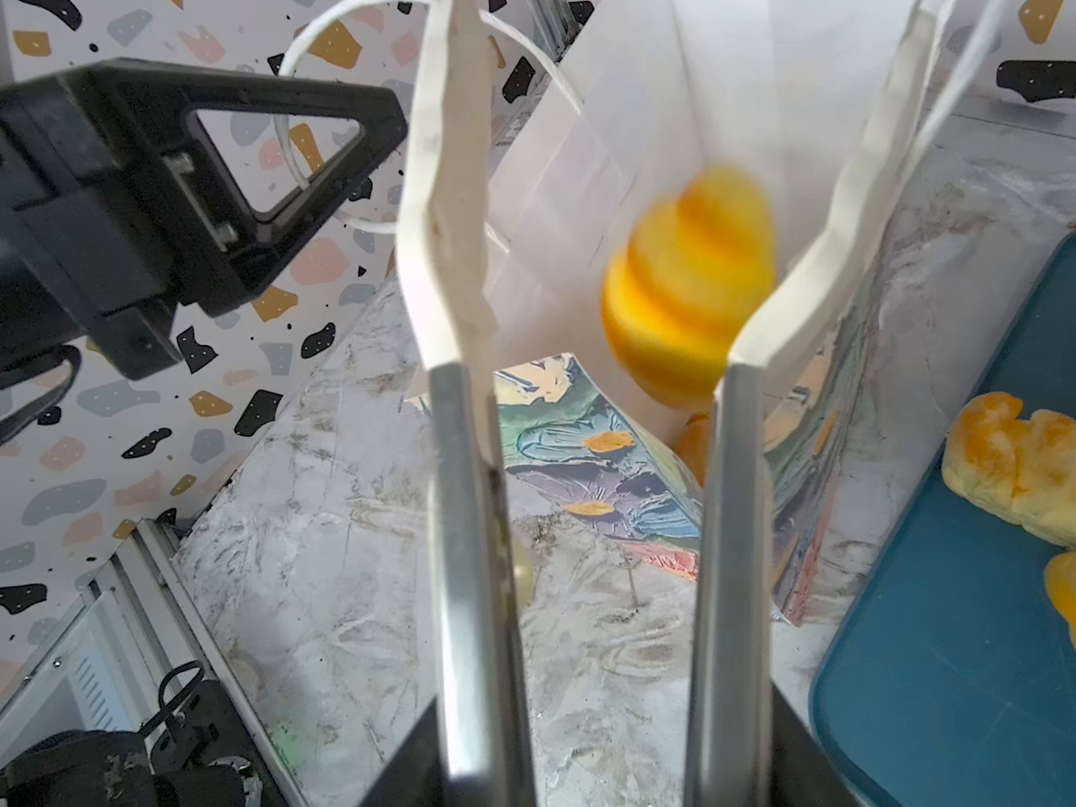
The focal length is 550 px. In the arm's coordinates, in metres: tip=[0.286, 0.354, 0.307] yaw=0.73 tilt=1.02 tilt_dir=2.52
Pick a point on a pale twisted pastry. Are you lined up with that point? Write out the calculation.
Pale twisted pastry: at (1066, 476)
Going straight down, the gripper lands at: (601, 697)
Error right in the picture ≈ 0.174 m
Error up in the picture ≈ 0.098 m
Picture right, in the arm's axes = (cos(yaw), sin(yaw)) = (cos(0.73), sin(0.73)) = (0.745, 0.667)
Picture up, in the arm's axes = (-sin(yaw), cos(yaw)) = (-0.667, 0.745)
Move = error right × picture right + error up × picture up = 0.174 × (0.745, 0.667) + 0.098 × (-0.667, 0.745) = (0.064, 0.189) m
Goal = tip + move = (0.286, 0.354) + (0.064, 0.189) = (0.350, 0.543) m
Distance to move = √(0.064² + 0.189²) = 0.200 m
Lined up (within 0.02 m)? 0.200 ≥ 0.02, so no
